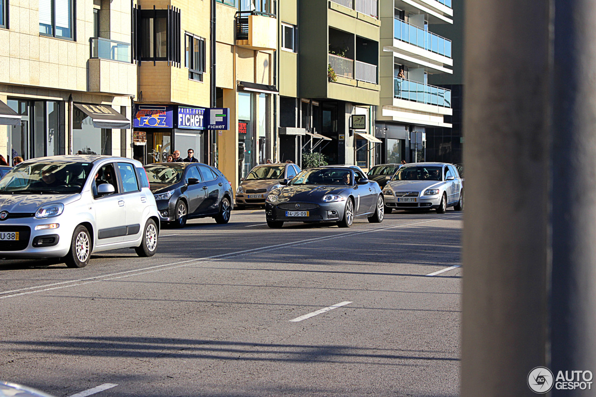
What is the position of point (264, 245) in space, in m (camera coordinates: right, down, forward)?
(-0.61, 0.86, 15.02)

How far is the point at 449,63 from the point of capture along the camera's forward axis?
208 ft

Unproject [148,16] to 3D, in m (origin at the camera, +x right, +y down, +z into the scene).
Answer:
(-5.74, -6.98, 31.47)

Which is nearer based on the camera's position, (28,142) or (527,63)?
(527,63)

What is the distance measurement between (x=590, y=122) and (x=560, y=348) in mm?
640

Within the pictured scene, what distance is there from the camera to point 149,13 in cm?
3141

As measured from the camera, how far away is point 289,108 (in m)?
41.9

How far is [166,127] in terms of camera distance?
32.5 meters

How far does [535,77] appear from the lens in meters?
2.28

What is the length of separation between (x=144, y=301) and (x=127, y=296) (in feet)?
1.37

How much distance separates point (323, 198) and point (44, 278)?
30.3 feet

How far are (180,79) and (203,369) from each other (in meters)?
27.2

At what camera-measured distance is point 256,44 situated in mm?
36188

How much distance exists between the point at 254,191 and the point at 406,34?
95.7 feet

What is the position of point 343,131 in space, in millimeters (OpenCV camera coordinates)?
(2555, -3748, 46219)

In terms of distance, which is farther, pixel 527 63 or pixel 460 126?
pixel 460 126

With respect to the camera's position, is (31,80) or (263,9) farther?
(263,9)

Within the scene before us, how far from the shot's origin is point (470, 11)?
244 centimetres

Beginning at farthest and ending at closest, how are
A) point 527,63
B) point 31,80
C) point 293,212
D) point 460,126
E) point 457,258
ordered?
point 460,126 > point 31,80 > point 293,212 > point 457,258 > point 527,63

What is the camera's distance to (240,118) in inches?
1481

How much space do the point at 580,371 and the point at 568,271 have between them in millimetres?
305

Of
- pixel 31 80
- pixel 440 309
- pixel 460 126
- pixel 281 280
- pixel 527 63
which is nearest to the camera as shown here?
pixel 527 63

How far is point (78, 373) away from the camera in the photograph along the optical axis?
5746 millimetres
